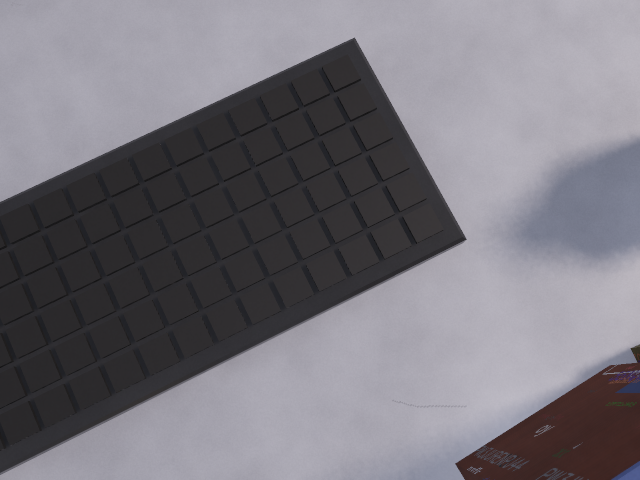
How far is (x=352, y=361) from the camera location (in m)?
0.383

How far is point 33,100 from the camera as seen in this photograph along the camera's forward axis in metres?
0.414

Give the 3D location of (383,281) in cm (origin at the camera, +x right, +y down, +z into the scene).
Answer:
(3.3, 2.2, 38.2)

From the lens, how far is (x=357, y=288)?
0.377m

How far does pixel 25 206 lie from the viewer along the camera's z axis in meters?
0.383

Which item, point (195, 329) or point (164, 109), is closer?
point (195, 329)

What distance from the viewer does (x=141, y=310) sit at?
1.220 feet

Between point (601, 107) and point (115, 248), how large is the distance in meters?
0.280

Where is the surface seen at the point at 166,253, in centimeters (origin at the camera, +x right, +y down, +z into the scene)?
(-8.0, 0.7, 37.8)

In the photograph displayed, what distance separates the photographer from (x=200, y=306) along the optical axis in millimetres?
375

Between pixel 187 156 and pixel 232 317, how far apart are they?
0.296ft

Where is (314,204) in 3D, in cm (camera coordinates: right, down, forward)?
(-0.3, -1.9, 38.6)

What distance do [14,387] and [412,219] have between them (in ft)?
0.720

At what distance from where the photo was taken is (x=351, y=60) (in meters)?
0.403

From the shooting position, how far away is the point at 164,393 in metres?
0.380

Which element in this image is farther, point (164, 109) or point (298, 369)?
point (164, 109)

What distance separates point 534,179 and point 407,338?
0.374 feet

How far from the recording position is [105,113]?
41.2 centimetres

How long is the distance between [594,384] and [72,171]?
0.291m

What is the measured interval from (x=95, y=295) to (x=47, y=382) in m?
0.049
